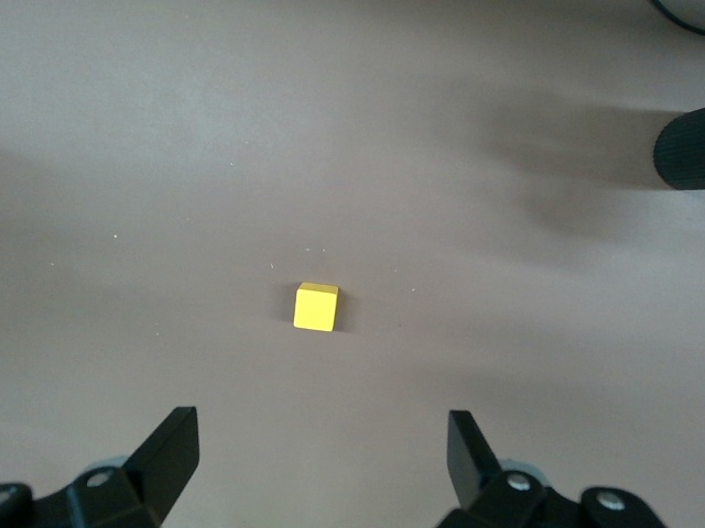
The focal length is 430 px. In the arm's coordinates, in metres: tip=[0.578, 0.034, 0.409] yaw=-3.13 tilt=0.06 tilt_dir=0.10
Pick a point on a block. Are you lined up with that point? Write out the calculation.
Block: pixel (316, 307)
Spot straight below the gripper: (361, 273)
Gap right in the picture ≈ -0.054 m
Gap up in the picture ≈ -0.037 m
Picture right, in the arm's axes = (cos(yaw), sin(yaw)) = (cos(-3.13), sin(-3.13)) = (-1.000, -0.012)
Picture up, in the arm's axes = (-sin(yaw), cos(yaw)) = (0.012, -1.000)
Move = gap right * picture right + gap up * picture up = -0.054 * (-1.000, -0.012) + (-0.037) * (0.012, -1.000) = (0.054, 0.038) m
Target = tip + move = (0.578, 0.034) + (0.054, 0.038) = (0.632, 0.072) m
Distance to move = sqrt(0.054^2 + 0.038^2) = 0.066 m
Lined up (within 0.02 m)? 0.066 >= 0.02, so no
